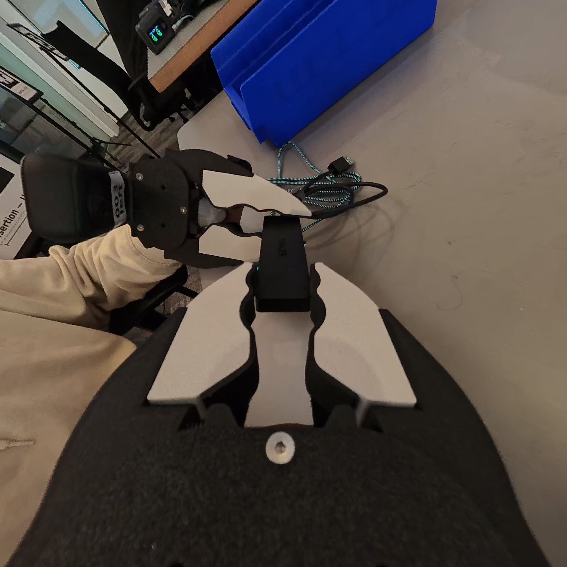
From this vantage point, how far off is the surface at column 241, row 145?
~44.1 cm
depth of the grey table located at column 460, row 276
~19.3 cm
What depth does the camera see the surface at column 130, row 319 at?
~44.9 cm
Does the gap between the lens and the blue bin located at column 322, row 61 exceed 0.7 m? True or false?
False
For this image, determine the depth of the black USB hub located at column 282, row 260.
~15.0 cm
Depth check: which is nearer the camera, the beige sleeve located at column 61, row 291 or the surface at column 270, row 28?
The beige sleeve located at column 61, row 291
